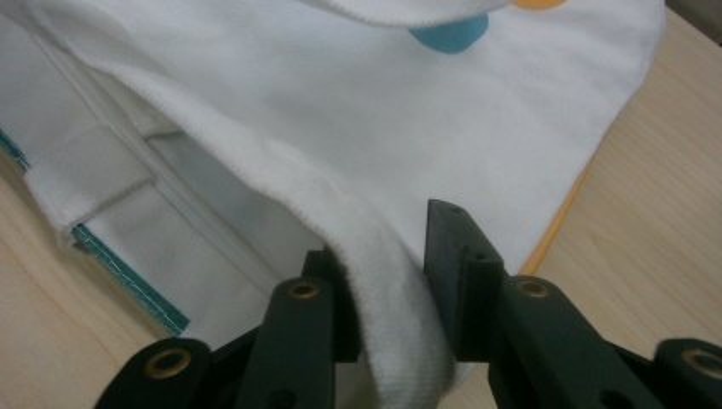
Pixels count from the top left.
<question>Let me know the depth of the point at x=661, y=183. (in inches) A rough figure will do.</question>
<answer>roughly 9 inches</answer>
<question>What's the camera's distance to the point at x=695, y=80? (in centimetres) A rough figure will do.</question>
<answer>roughly 31 centimetres</answer>
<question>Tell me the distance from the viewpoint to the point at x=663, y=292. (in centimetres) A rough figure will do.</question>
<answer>roughly 19 centimetres</answer>
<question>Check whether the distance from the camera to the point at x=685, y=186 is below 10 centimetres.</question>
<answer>no</answer>
